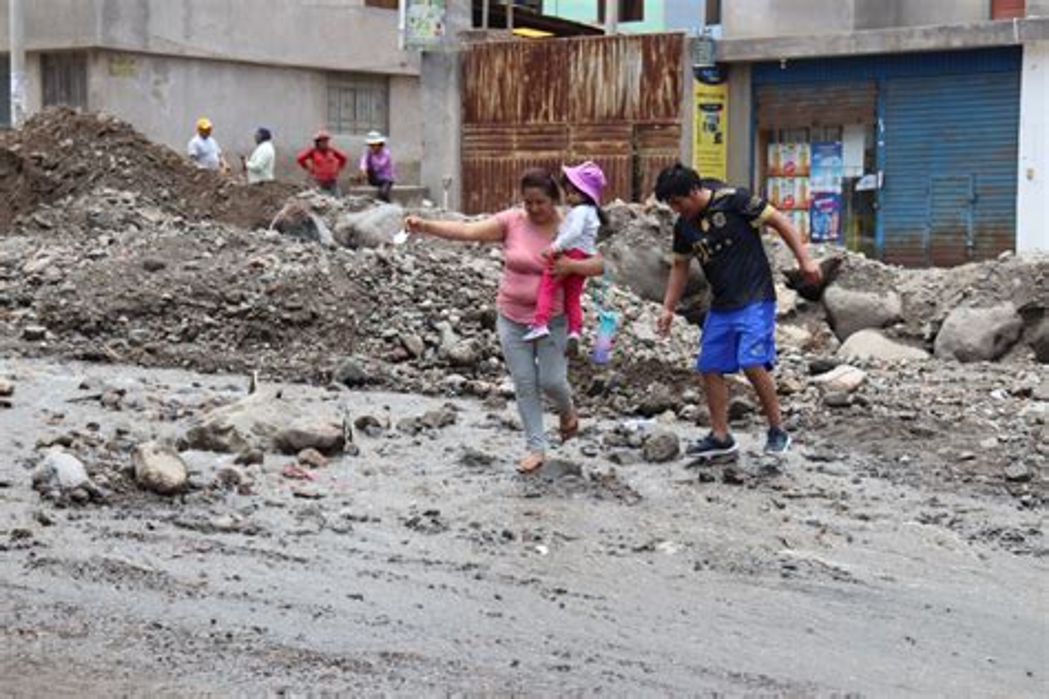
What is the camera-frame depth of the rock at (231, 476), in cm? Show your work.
Opposite edges: (216, 473), (250, 482)
Actual size parallel to the image plane ≈ 16.2 cm
Size in pixels = √((250 − 216)² + (482 − 473)²) = 35 px
Focal length ≈ 1580 px
Distance from the camera = focal length × actual size / size in pixels = 1580 × 16.2 / 35 = 731.3 cm
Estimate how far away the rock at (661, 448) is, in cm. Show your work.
Opposite edges: (641, 447), (681, 447)
Actual size parallel to the image plane ≈ 21.3 cm
Size in pixels = 681 − 641 = 40 px
Distance from the camera = focal length × actual size / size in pixels = 1580 × 21.3 / 40 = 841.4 cm
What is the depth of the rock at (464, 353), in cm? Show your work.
Opposite edges: (445, 353), (479, 353)
Actual size parallel to the image plane ≈ 23.9 cm
Size in pixels = 479 − 445 = 34 px
Distance from the camera = focal length × actual size / size in pixels = 1580 × 23.9 / 34 = 1110.6 cm
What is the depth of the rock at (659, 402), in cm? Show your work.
Opposite edges: (638, 402), (678, 402)
Actual size parallel to the image plane ≈ 25.9 cm
Size in pixels = 678 − 638 = 40 px
Distance from the camera = focal length × actual size / size in pixels = 1580 × 25.9 / 40 = 1023.0 cm
